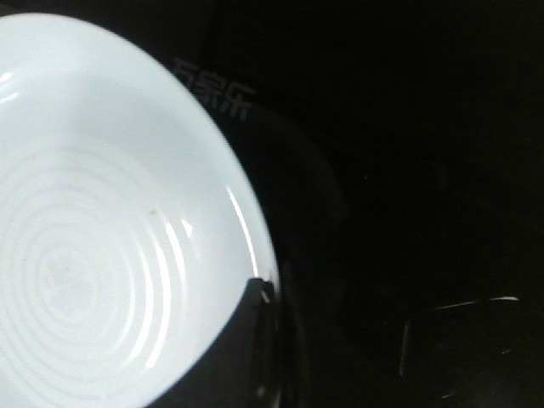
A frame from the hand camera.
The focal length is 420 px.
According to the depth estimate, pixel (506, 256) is 16.1 centimetres from the camera.
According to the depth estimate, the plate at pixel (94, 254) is 14.4 centimetres from the camera.
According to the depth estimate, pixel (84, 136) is 14.4 centimetres from the camera.
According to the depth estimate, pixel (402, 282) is 17.2 centimetres from the camera.
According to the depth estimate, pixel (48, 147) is 14.7 centimetres from the camera.
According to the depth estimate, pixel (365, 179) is 17.4 centimetres from the camera.
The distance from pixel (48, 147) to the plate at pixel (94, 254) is 4.1 centimetres.
